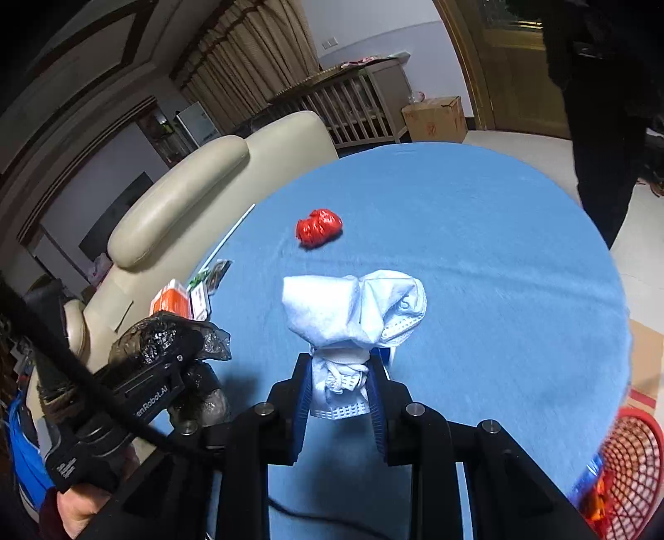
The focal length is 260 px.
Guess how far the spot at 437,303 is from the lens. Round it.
26 centimeters.

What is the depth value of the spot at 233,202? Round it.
67 centimeters.

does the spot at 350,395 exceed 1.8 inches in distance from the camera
Yes.

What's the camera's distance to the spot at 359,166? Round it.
57 centimeters.

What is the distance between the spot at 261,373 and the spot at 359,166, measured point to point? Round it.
51 centimeters.

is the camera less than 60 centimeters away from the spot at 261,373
Yes.

